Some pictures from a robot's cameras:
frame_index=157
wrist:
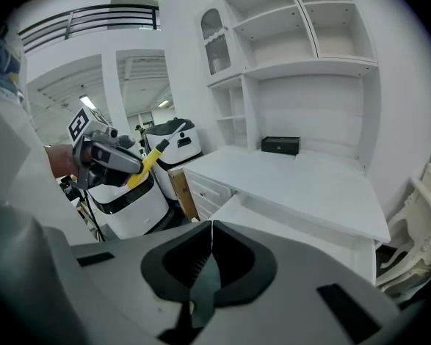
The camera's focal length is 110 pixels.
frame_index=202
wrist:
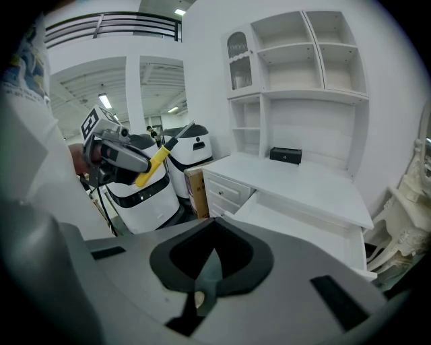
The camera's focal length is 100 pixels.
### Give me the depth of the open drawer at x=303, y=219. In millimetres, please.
383 mm

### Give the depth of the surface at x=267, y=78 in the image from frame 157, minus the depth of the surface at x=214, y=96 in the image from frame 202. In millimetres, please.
-532 mm

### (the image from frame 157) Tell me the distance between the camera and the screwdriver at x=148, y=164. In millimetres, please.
181 mm

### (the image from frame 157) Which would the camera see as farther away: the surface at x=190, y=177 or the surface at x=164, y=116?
the surface at x=164, y=116

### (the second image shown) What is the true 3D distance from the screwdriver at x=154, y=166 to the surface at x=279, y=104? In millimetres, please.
996 mm

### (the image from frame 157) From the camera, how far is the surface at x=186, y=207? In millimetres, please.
996 mm

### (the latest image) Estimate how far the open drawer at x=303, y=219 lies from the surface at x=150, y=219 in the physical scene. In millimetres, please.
1109 mm

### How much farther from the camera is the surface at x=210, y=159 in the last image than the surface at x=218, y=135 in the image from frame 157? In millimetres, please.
434 mm

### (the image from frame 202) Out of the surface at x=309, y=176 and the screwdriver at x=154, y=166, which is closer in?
the screwdriver at x=154, y=166

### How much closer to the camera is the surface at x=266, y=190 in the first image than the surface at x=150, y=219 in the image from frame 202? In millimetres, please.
374 mm

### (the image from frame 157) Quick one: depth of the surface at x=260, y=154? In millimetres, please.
679 mm

